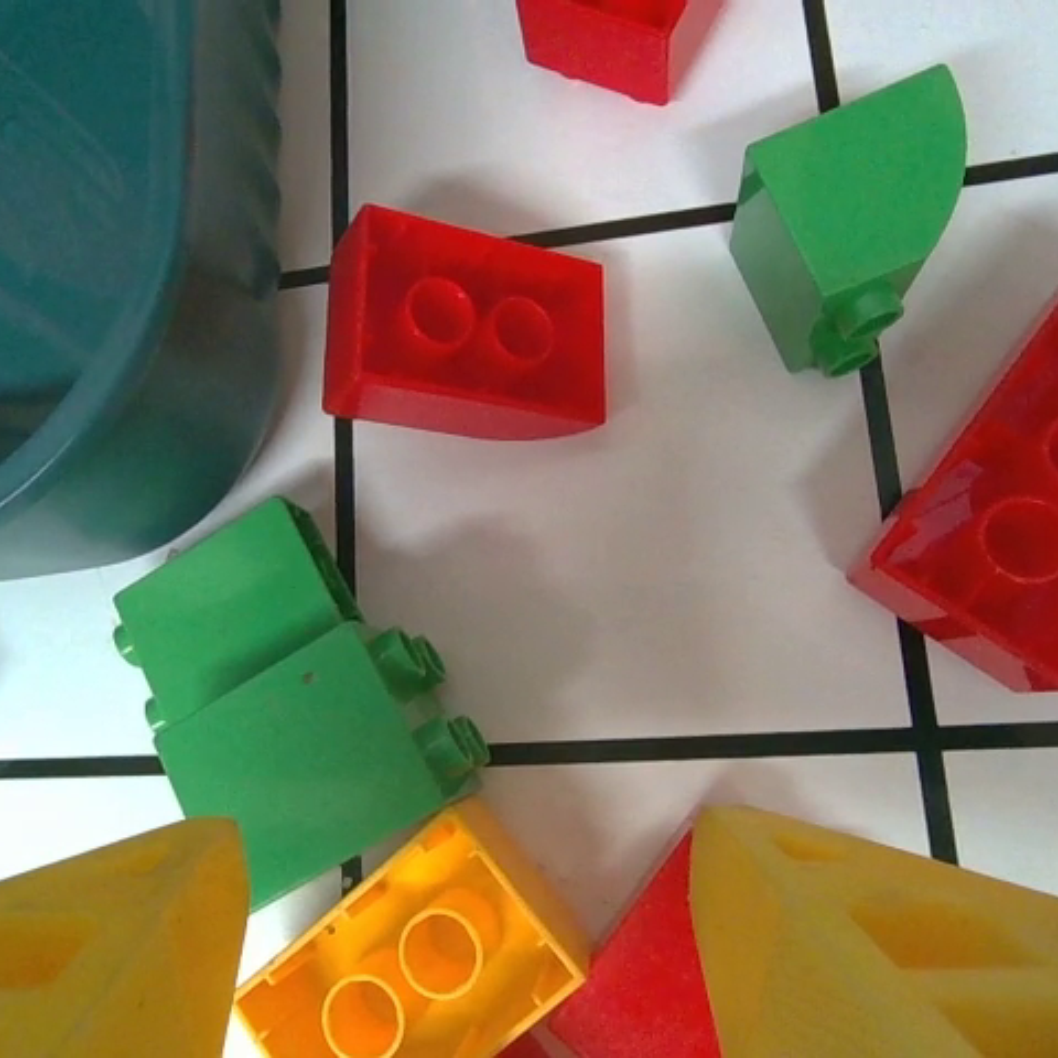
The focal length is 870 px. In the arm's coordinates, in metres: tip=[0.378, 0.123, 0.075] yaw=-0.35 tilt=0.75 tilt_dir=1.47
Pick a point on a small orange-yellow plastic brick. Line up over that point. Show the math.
Small orange-yellow plastic brick: pixel (406, 962)
Spot straight below the gripper: (541, 823)
Error right in the image ≈ -0.016 m
Error up in the image ≈ -0.018 m
Image right, in the arm's axes = (cos(yaw), sin(yaw)) = (cos(-0.35), sin(-0.35)) = (0.939, -0.343)
Image up, in the arm's axes = (-sin(yaw), cos(yaw)) = (0.343, 0.939)
Move = error right * image right + error up * image up = -0.016 * (0.939, -0.343) + (-0.018) * (0.343, 0.939) = (-0.021, -0.011) m
Target = tip + move = (0.378, 0.123) + (-0.021, -0.011) = (0.357, 0.112) m
Distance to move = sqrt((-0.021)^2 + (-0.011)^2) = 0.024 m
Lined up before the move (within 0.02 m)? 0.024 >= 0.02, so no
